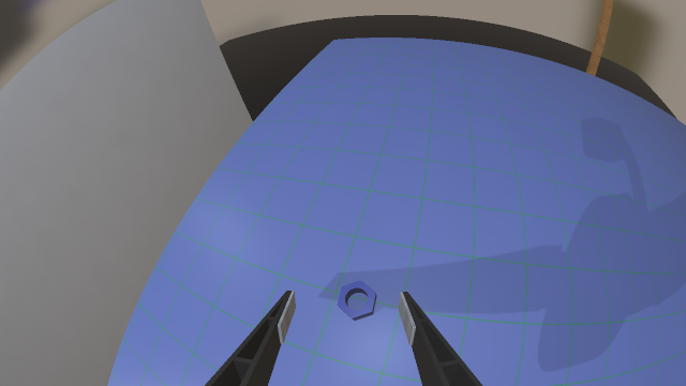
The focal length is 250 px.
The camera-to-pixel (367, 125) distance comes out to 229 mm.
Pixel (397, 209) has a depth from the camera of 166 mm.
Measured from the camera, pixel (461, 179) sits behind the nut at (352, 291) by 42 mm.
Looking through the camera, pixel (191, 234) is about 183 mm away.
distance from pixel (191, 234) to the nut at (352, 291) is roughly 148 mm
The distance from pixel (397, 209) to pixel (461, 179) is 57 mm.
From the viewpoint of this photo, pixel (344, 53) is 370 mm away.
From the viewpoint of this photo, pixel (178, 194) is 504 mm away.
